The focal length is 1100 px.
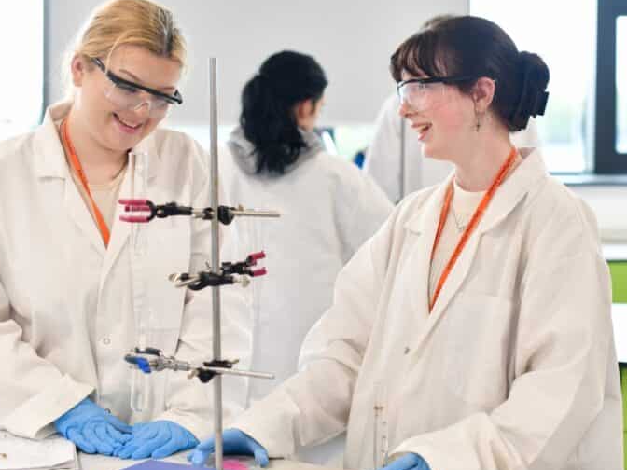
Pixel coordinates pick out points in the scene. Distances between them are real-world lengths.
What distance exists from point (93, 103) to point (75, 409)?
0.60 meters

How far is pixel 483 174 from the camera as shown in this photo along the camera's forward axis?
2.04 m

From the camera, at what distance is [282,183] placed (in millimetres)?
3515

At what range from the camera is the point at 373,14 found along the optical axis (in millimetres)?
5084

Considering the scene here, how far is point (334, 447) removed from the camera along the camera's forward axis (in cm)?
249

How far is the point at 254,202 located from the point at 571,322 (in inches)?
71.7

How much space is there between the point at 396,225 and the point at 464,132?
239 millimetres

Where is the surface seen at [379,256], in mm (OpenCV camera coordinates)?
(127, 42, 2124)

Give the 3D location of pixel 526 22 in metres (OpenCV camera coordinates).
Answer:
(1.08, -1.08, 5.52)

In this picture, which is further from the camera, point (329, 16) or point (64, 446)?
point (329, 16)

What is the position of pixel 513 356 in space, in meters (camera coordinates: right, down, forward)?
(0.35, 0.21, 1.92)

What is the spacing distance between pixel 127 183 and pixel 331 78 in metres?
3.09

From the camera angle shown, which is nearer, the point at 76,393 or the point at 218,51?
the point at 76,393

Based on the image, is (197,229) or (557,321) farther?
(197,229)

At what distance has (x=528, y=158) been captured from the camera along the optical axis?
6.61 feet

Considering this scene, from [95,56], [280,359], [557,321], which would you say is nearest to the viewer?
[557,321]

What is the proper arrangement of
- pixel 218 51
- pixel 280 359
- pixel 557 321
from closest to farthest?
pixel 557 321
pixel 280 359
pixel 218 51

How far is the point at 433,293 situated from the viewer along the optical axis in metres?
2.00

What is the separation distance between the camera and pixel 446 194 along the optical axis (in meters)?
2.11

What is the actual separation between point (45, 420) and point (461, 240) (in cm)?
83

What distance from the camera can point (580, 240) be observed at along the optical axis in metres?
1.88

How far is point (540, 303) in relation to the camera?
1.85 metres

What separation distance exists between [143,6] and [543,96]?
2.66ft
